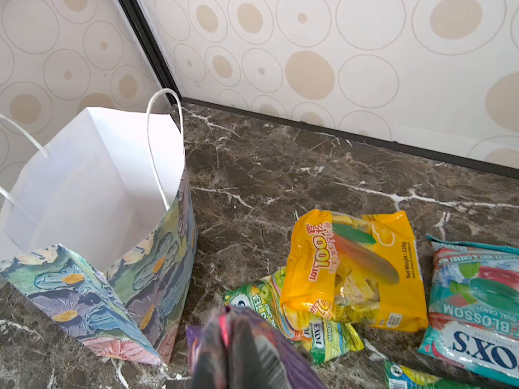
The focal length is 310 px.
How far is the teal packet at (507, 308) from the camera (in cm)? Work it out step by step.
True size: about 14.5 cm
Endpoints: (498, 380), (516, 249)
Apparent size = sqrt((516 - 498)^2 + (380 - 249)^2) = 132 px
Depth = focal length * true size / apparent size = 310 * 14.5 / 132 = 34.1 cm
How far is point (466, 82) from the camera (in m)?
0.462
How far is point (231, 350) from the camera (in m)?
0.078
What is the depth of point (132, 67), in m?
0.824
